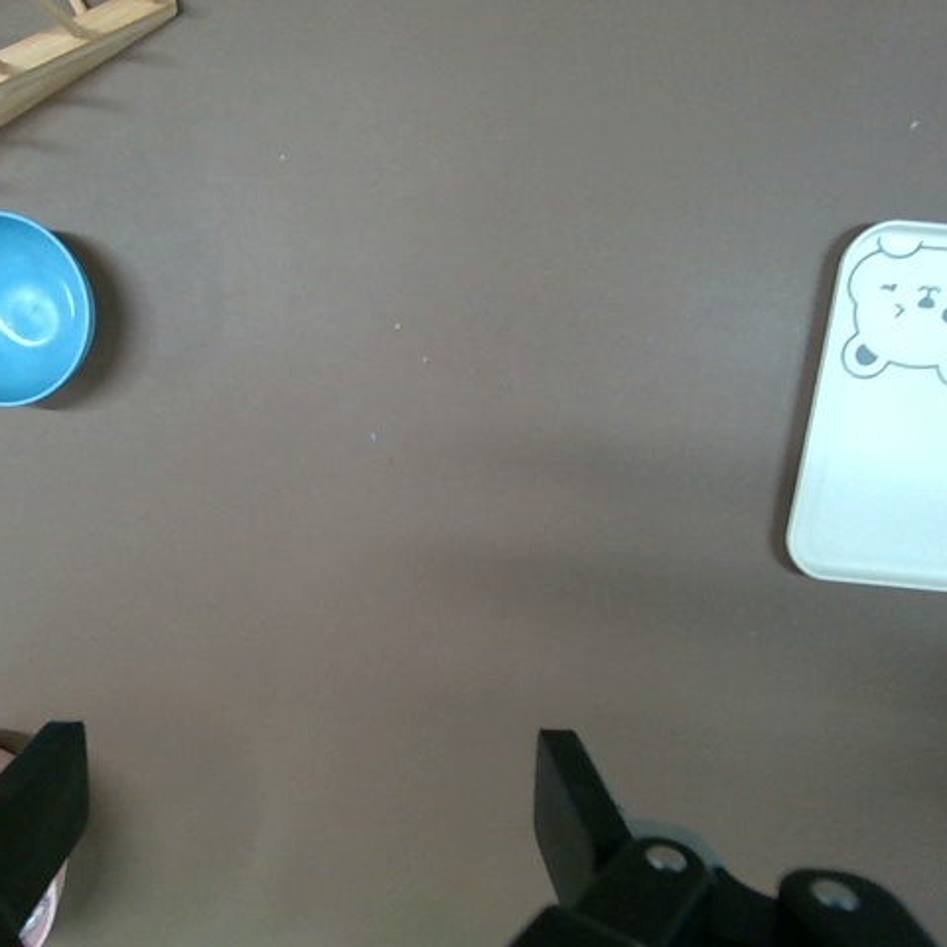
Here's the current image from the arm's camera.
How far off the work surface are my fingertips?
44 cm
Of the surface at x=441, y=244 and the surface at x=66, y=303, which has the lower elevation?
The surface at x=441, y=244
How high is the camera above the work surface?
59 cm
